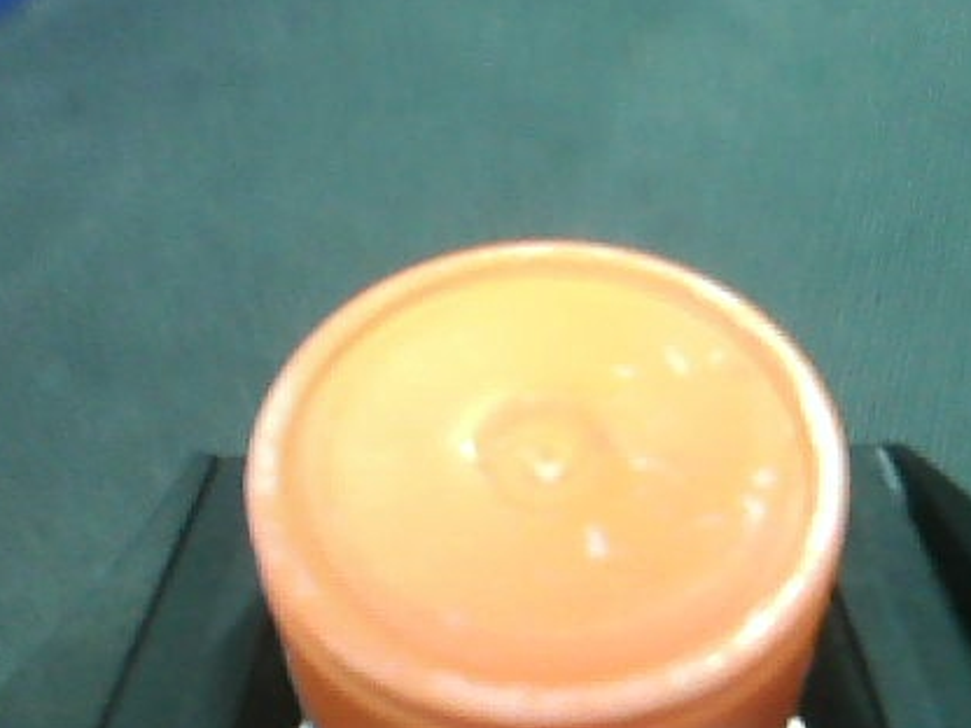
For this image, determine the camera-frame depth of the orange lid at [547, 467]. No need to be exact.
0.08 m

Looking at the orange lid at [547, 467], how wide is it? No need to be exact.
0.04 m

